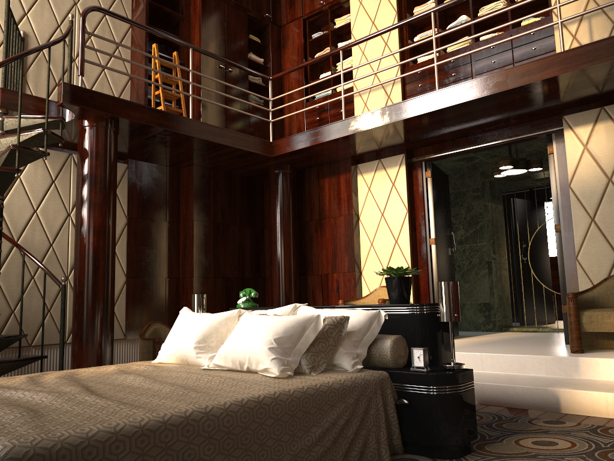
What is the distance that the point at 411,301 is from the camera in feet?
17.0

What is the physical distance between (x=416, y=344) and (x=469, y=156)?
4.02 metres

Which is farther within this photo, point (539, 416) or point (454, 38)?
point (454, 38)

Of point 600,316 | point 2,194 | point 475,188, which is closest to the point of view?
point 600,316

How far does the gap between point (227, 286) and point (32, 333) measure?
2.03 metres

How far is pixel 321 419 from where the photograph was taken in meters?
1.99

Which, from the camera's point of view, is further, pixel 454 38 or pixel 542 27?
pixel 454 38

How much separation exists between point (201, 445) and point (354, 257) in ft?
13.4

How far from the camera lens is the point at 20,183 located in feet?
15.3

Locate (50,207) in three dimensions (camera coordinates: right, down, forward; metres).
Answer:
(-2.33, -0.21, 4.83)

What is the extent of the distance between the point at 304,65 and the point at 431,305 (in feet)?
11.5

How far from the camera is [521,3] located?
397 centimetres

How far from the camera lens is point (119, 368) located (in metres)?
2.60

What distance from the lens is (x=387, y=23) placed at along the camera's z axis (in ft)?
18.5

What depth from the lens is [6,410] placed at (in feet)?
5.24

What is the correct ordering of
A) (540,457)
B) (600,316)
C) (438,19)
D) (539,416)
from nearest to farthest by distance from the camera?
(540,457) < (539,416) < (600,316) < (438,19)

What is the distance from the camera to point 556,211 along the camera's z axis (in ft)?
14.9

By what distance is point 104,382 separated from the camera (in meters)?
2.22

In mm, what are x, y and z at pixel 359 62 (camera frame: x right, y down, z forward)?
(577, -1851, 5851)

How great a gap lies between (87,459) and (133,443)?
128 millimetres

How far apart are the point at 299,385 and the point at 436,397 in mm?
665

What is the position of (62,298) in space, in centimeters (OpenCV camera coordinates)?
(-189, 53, 410)

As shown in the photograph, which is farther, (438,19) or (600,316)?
(438,19)
